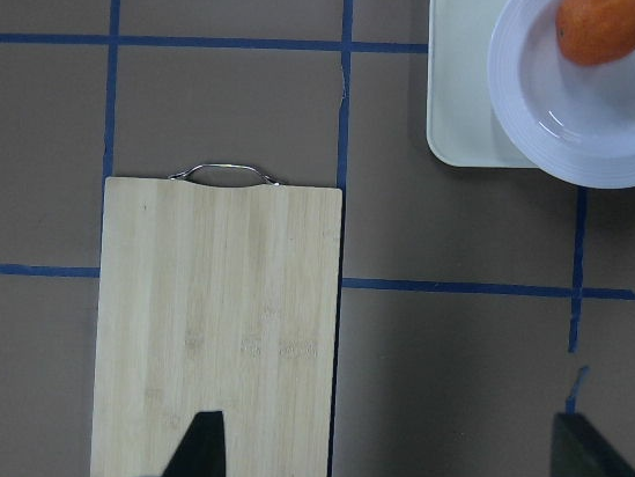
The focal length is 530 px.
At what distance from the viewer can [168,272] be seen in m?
0.555

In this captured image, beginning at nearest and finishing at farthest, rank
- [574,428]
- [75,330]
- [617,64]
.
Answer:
[574,428]
[617,64]
[75,330]

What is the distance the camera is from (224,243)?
1.805ft

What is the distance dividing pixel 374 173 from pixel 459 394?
0.790 feet

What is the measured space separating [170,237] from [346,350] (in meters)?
0.215

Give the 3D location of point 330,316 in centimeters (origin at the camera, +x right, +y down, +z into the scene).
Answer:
(1.3, 7.9, 54.3)

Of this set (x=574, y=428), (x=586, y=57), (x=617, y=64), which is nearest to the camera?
(x=574, y=428)

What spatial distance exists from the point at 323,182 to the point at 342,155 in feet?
0.111

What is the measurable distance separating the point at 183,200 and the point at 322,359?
0.708 ft

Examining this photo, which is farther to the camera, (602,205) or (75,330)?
(75,330)

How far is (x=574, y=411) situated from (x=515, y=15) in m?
0.386

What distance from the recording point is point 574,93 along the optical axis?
527 mm

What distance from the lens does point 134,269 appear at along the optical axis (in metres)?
0.558

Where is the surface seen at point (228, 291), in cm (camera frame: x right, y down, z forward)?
(-9.1, 5.4, 55.0)

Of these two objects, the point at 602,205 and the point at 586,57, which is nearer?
the point at 586,57

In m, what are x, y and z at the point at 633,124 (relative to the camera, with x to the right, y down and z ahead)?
(0.312, -0.113, 0.522)

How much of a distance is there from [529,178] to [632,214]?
108 millimetres

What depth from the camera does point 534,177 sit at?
53.4 centimetres

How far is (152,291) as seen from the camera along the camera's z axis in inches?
21.89

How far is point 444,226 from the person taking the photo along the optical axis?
540 millimetres

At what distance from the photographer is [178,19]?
1.835 feet

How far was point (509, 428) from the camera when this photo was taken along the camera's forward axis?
53.3 cm
